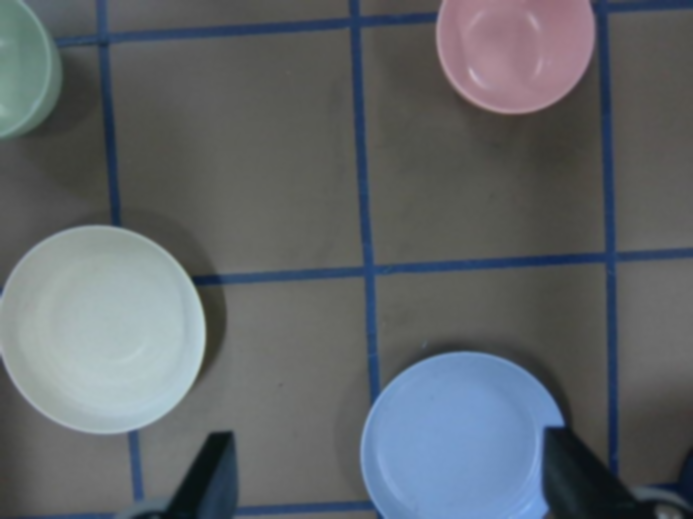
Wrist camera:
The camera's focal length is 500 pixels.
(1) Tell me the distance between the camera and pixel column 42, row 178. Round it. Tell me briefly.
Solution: Around 19 inches.
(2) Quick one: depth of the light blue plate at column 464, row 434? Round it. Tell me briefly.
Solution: Roughly 20 inches from the viewpoint.
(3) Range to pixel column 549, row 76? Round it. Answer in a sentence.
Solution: It's roughly 18 inches from the lens.
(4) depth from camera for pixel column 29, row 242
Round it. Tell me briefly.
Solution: Depth: 20 inches.
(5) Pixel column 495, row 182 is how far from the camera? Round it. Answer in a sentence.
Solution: It's about 19 inches away.
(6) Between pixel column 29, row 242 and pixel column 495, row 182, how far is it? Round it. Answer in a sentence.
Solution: The distance is about 18 inches.
